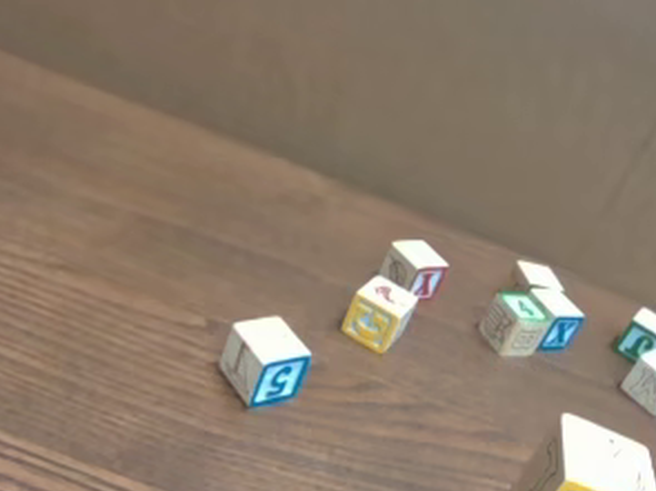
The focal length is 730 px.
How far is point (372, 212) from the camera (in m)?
0.597
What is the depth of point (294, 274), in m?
0.472
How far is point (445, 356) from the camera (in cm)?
45.4
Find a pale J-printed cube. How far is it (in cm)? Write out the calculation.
Position in the image: (265, 361)
Endpoints: (235, 324), (292, 395)
Size in pixels = √((292 − 235)² + (395 − 324)²) = 91 px
Physical size ≈ 4.6 cm
Depth = focal length × physical size ÷ size in pixels = 730 × 4.6 ÷ 91 = 36.9 cm
